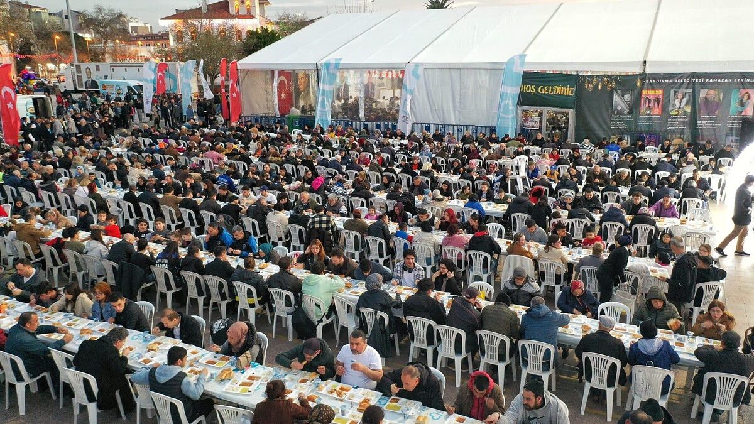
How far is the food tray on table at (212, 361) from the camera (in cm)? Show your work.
Opposite edges: (200, 359), (228, 363)
Physical span ≈ 29.7 cm
Span in the image = √((228 − 200)² + (363 − 359)²) = 28 px
Focal length ≈ 580 px
Depth = focal length × physical span ÷ span in the image = 580 × 29.7 ÷ 28 = 615.2 cm
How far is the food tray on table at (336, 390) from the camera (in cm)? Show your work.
Opposite edges: (318, 385), (349, 393)
Physical span ≈ 30.8 cm
Span in the image = √((349 − 318)² + (393 − 385)²) = 32 px
Depth = focal length × physical span ÷ span in the image = 580 × 30.8 ÷ 32 = 558.2 cm
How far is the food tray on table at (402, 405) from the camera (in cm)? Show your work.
Opposite edges: (377, 401), (419, 408)
Physical span ≈ 38.7 cm
Span in the image = √((419 − 377)² + (408 − 401)²) = 43 px
Depth = focal length × physical span ÷ span in the image = 580 × 38.7 ÷ 43 = 522.0 cm
